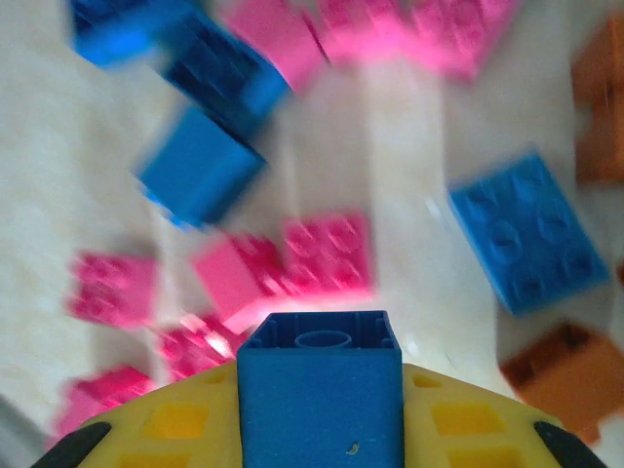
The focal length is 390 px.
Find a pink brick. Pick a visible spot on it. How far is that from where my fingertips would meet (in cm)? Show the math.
Where the fingertips would meet: pixel (314, 382), depth ≈ 9.3 cm
Pink brick: pixel (115, 283), depth ≈ 16.9 cm
Ahead = object depth − fingertip depth = 16.9 − 9.3 = 7.6 cm
Right of the fingertips ≈ -8.8 cm
Down from the fingertips ≈ -1.5 cm
Straight-line distance = √(ahead² + right² + down²) = √(7.6² + (-8.8)² + (-1.5)²) = 11.7 cm
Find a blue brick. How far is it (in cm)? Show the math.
Position in the image: (322, 380)
Edges: (239, 392), (402, 389)
Span in the image = √((402 − 239)² + (392 − 389)²) = 163 px
True span ≈ 2.8 cm
Depth = focal length × true span / span in the image = 390 × 2.8 / 163 = 6.7 cm
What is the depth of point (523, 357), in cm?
13.9
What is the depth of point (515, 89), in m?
0.148
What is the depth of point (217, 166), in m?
0.146
